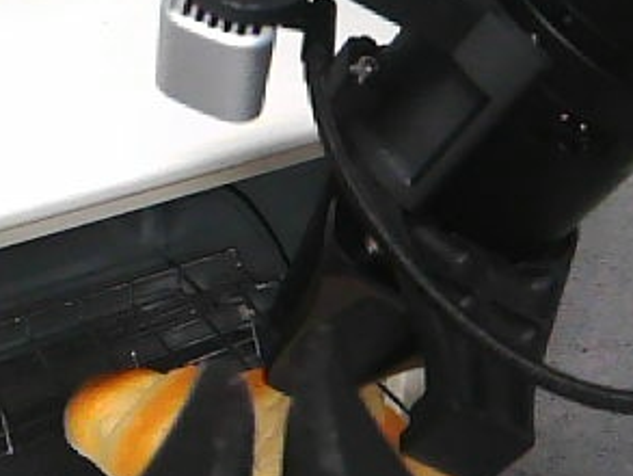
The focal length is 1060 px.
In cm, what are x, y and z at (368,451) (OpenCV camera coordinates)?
(0.4, 1.8, 9.3)

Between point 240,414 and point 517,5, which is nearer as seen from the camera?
point 240,414

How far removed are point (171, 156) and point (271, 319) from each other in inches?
2.20

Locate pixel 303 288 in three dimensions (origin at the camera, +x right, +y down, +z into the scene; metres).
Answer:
(-0.003, 0.013, 0.273)

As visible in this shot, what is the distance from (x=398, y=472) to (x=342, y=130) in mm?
148

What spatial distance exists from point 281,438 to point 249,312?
0.404 metres

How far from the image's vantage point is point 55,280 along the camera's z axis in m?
0.490

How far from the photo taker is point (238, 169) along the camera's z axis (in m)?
0.325

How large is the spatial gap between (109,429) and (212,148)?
10.8 centimetres

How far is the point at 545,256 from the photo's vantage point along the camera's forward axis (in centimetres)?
24.4

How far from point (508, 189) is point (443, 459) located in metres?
0.058

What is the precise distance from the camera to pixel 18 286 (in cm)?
48.4

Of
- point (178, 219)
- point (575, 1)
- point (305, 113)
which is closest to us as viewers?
point (575, 1)

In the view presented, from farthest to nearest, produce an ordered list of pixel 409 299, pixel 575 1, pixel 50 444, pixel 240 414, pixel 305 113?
pixel 50 444, pixel 305 113, pixel 409 299, pixel 575 1, pixel 240 414

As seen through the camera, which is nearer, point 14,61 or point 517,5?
point 517,5

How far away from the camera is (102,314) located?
1.665 ft

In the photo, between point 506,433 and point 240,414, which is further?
point 506,433

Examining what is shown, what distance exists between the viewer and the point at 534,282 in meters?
0.236

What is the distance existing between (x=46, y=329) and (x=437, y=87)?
0.321m

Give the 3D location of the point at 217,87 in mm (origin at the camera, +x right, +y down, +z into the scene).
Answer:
(-20, -30, 213)

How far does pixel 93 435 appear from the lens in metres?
0.368

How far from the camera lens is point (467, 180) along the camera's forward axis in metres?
0.229

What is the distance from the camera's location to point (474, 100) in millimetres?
217
